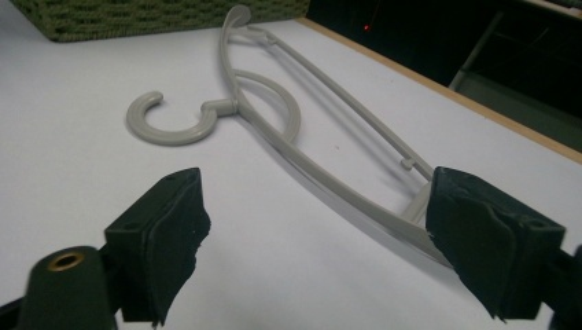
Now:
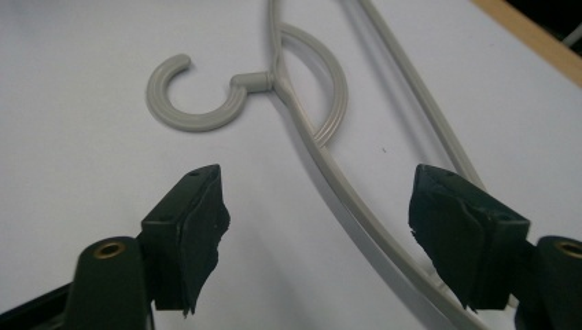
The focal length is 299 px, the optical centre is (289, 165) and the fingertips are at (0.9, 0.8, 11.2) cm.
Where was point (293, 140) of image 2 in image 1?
[263, 144]
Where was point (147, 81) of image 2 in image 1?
[126, 110]
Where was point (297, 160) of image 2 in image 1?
[270, 156]
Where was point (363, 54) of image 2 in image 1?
[303, 87]
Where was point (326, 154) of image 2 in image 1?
[294, 147]
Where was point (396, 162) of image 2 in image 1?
[350, 155]
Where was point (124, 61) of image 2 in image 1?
[100, 98]
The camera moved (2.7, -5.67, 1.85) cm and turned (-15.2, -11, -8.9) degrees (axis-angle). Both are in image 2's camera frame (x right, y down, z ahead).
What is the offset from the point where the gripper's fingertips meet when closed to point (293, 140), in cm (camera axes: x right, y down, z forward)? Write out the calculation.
Match in image 1: (263, 144)
Lens distortion: small
Corrected for the turn = (263, 144) rotated by (15.2, 11, 8.9) degrees = (331, 61)
Parallax in y = 61 - 140 = -79 px
Pixels from centre = 61 - 165 = -104 px
Depth = (focal length * move down - pixels from centre * move ahead) / parallax = (299 * (-5.67) - (-104) * 1.85) / (-79) = (-1695.33 - (-192.4)) / (-79) = -1502.93 / (-79) = 19.0 cm
Right of the camera = (x - centre x) * depth / focal length = (293 - 289) * 19.0 / 299 = 0.3 cm
Down from the camera = (y - centre y) * depth / focal length = (140 - 165) * 19.0 / 299 = -1.6 cm
Offset = (right, down, depth) - fingertips = (0.3, -1.6, 19.0) - (0.9, 0.8, 11.2) = (-0.6, -2.4, 7.8) cm
Would the fingertips close on that exact spot? no
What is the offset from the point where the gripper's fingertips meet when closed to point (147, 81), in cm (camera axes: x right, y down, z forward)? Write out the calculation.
Match in image 1: (126, 110)
Lens distortion: small
Corrected for the turn = (126, 110) rotated by (15.2, 11, 8.9) degrees = (199, 9)
Parallax in y = 9 - 81 = -72 px
Pixels from centre = 9 - 165 = -156 px
Depth = (focal length * move down - pixels from centre * move ahead) / parallax = (299 * (-5.67) - (-156) * 1.85) / (-72) = (-1695.33 - (-288.6)) / (-72) = -1406.73 / (-72) = 19.5 cm
Right of the camera = (x - centre x) * depth / focal length = (147 - 289) * 19.5 / 299 = -9.3 cm
Down from the camera = (y - centre y) * depth / focal length = (81 - 165) * 19.5 / 299 = -5.5 cm
Offset = (right, down, depth) - fingertips = (-9.3, -5.5, 19.5) - (0.9, 0.8, 11.2) = (-10.2, -6.3, 8.3) cm
Would the fingertips close on that exact spot? no
